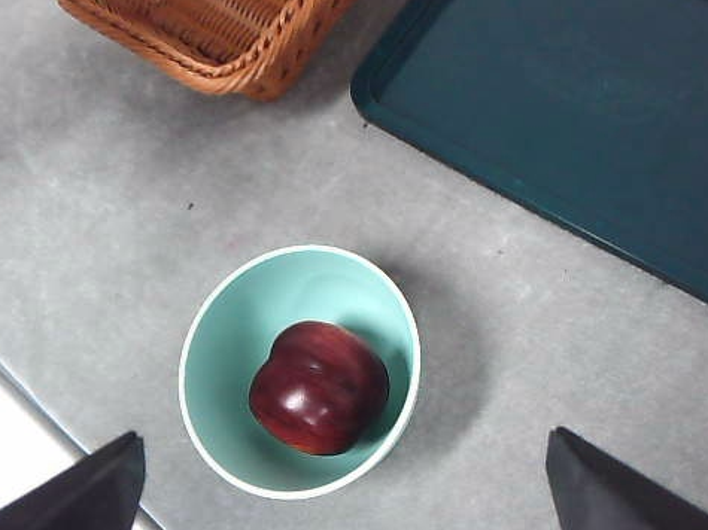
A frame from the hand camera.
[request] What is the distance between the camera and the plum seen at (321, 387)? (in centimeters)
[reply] 30.4
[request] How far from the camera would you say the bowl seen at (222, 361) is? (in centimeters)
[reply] 34.4
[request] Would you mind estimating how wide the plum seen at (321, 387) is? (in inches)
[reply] 2.3
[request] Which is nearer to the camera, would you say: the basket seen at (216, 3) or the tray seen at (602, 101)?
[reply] tray
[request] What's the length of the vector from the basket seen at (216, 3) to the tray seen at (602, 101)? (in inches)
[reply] 10.6
